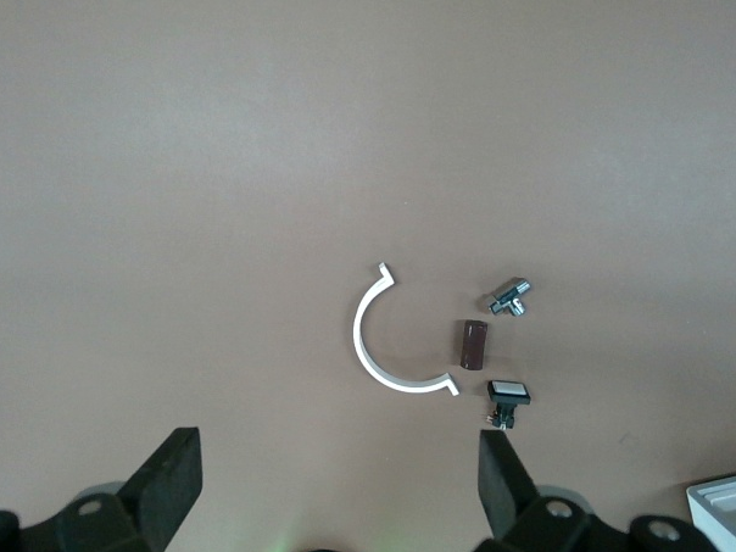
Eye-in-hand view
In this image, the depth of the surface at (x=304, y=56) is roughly 584 millimetres.
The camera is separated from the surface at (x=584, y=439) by 649 millimetres.
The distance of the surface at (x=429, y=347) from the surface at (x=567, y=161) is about 297 millimetres.
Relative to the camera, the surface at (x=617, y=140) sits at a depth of 581 millimetres.
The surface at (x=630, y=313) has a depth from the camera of 616 millimetres.
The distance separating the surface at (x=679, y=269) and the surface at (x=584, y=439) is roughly 260 millimetres.
